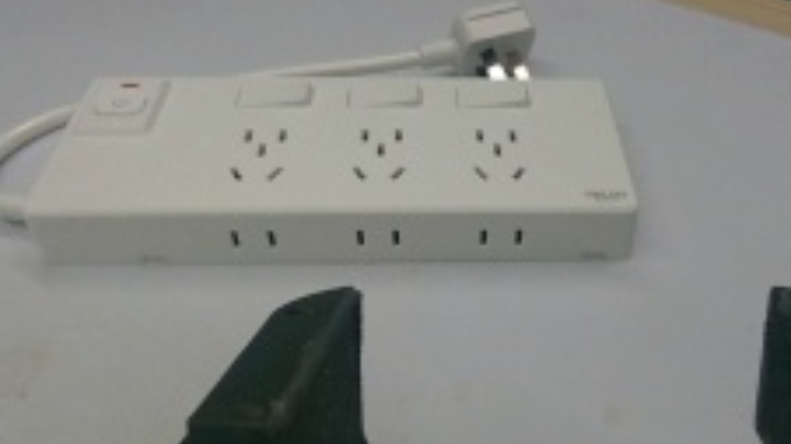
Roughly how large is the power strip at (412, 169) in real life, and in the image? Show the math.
Real span ≈ 21.0 cm
Edges: (47, 169), (624, 169)
Span in the image = 624 - 47 = 577 px
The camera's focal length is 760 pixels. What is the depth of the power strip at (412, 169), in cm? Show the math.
Depth = focal length · real span / span in the image = 760 · 21.0 / 577 = 27.7 cm
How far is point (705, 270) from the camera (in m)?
0.281
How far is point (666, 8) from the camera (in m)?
0.425
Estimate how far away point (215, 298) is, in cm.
26.4
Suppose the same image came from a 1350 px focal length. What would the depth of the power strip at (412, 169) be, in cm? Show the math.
Depth = focal length · real span / span in the image = 1350 · 21.0 / 577 = 49.1 cm
